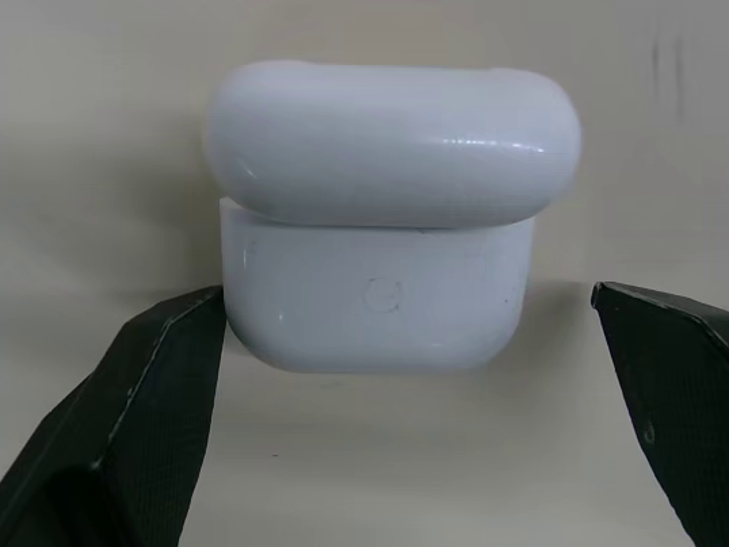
Q: Is there a white case in view?
A: Yes.
Q: Does the point at (214, 299) sit beyond the 5 cm mark from the camera?
A: Yes.
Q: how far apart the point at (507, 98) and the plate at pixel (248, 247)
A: I don't see the plate anywhere in the frame.
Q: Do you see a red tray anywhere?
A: No.
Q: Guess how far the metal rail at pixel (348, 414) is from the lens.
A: I can't see the metal rail here.
Q: What is the distance between the camera and the point at (258, 79)?
A: From the viewpoint of this photo, the point at (258, 79) is 7.0 cm away.
